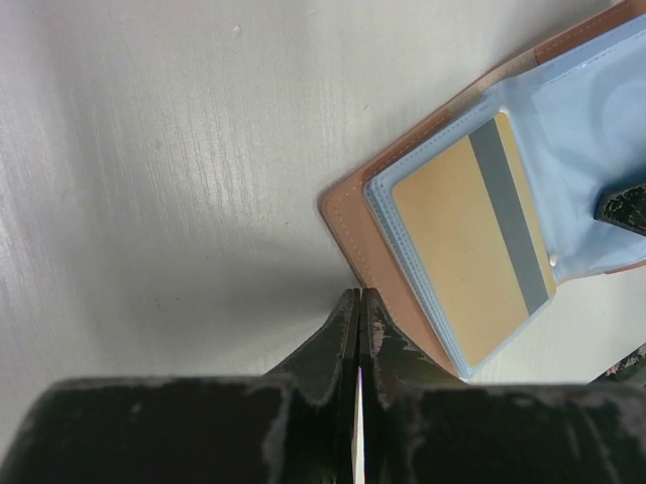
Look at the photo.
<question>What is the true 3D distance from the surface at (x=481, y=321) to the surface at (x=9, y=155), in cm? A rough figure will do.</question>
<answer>16 centimeters</answer>
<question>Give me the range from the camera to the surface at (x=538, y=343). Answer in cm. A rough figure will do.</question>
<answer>22 centimeters</answer>
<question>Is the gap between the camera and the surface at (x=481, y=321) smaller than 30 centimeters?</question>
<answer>yes</answer>
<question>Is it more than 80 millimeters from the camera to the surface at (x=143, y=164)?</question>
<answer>yes</answer>
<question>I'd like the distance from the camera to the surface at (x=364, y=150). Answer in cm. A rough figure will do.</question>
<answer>14 centimeters</answer>
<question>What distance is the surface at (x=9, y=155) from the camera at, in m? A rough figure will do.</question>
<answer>0.10 meters</answer>
